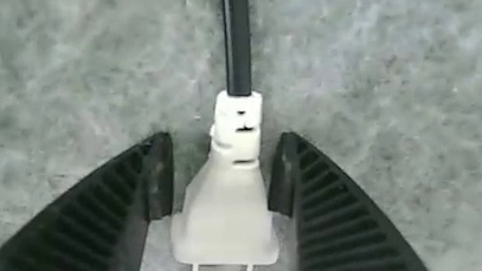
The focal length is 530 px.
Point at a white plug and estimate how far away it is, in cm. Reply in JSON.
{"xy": [224, 221], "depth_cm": 11.7}
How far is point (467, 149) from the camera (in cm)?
12.5
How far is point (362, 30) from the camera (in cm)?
11.3
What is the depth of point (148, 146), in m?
0.115
